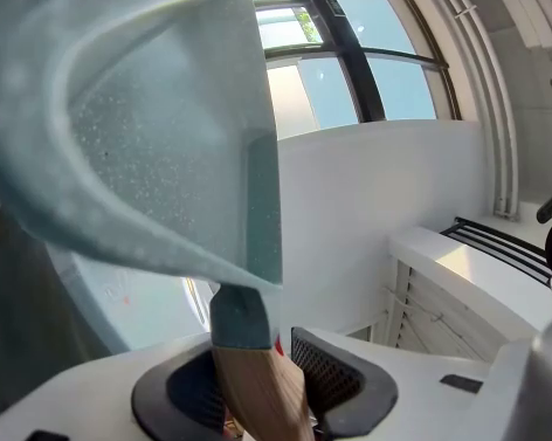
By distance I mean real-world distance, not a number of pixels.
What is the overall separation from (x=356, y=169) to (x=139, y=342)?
1.769 m

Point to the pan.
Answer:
(147, 124)

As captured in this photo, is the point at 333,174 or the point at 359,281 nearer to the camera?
the point at 333,174

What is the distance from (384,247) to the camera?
1.709m

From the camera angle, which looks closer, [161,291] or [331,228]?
[161,291]

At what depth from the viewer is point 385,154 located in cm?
152.3

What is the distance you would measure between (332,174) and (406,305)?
1801 millimetres

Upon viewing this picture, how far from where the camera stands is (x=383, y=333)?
80.95 inches

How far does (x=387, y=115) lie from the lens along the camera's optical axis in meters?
1.698

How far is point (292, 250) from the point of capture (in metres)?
1.589

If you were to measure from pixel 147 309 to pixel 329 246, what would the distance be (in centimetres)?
151.5

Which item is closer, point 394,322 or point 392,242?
point 392,242

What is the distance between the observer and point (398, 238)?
1608 mm

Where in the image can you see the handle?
(267, 411)

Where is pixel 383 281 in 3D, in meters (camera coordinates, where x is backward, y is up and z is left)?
(-1.808, -0.669, -1.251)

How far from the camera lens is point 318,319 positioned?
70.95 inches

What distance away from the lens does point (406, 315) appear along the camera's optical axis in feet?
5.948

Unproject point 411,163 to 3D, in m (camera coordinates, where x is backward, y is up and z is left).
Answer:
(-1.567, 0.617, -1.367)

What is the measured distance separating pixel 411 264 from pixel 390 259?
33.1cm
